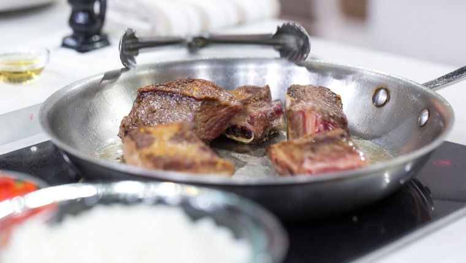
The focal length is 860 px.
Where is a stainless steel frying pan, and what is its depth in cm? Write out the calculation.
Pixel: (254, 175)
Edges: (40, 117), (441, 138)
Span in the image = √((441 − 40)² + (138 − 117)²) = 402 px
Actual span ≈ 29.5 cm
Depth = focal length × actual span / span in the image = 860 × 29.5 / 402 = 63.1 cm
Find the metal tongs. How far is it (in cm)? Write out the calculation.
Pixel: (279, 40)
Edges: (121, 44), (310, 40)
Span in the image = √((310 − 121)² + (44 − 40)²) = 189 px
Actual span ≈ 16.2 cm
Depth = focal length × actual span / span in the image = 860 × 16.2 / 189 = 73.7 cm
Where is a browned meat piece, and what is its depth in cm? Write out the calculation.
Pixel: (183, 107)
Edges: (132, 108), (241, 105)
Span in the image = √((241 − 132)² + (108 − 105)²) = 109 px
Actual span ≈ 7.9 cm
Depth = focal length × actual span / span in the image = 860 × 7.9 / 109 = 62.3 cm
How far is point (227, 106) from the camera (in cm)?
61.8
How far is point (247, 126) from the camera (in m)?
0.64
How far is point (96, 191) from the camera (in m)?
0.46
